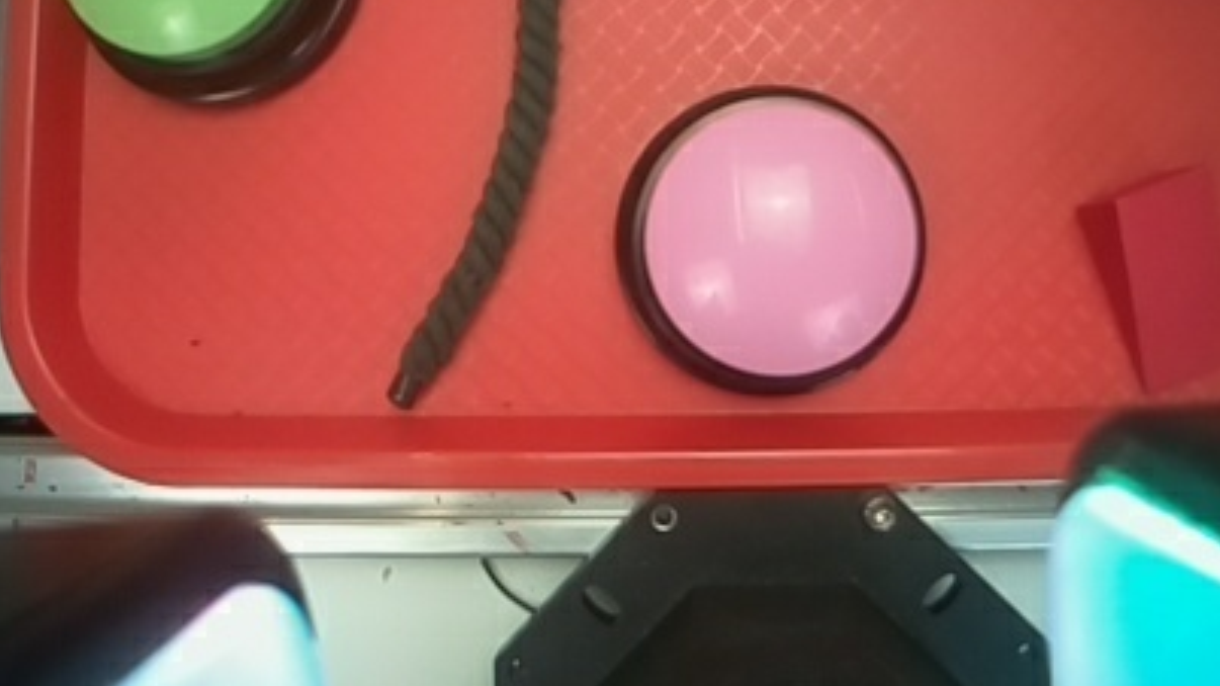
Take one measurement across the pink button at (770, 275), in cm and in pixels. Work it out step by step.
True size ≈ 7.9 cm
Opposite edges: (770, 92), (770, 393)
Size in pixels = 393 - 92 = 301 px
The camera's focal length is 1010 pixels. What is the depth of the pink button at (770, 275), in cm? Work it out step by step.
Depth = focal length * true size / size in pixels = 1010 * 7.9 / 301 = 26.5 cm
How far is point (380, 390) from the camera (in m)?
0.291
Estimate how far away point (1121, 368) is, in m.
0.293
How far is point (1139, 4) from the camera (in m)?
0.302
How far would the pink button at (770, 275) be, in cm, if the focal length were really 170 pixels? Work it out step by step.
Depth = focal length * true size / size in pixels = 170 * 7.9 / 301 = 4.5 cm
